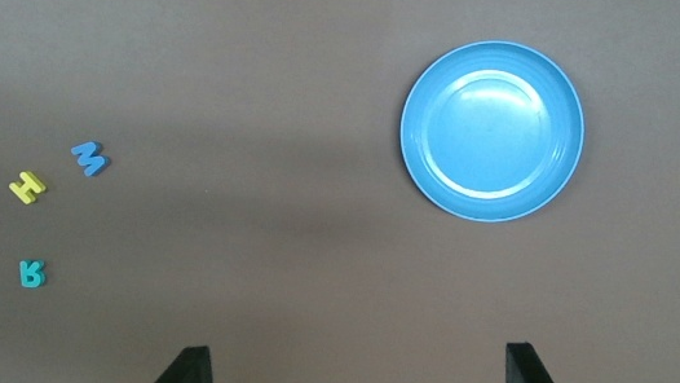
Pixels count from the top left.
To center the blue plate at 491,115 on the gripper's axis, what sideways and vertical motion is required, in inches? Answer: You'd move 4.9 inches to the right and 2.9 inches up.
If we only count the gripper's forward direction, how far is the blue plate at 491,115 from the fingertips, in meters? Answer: 0.402 meters in the pointing direction.
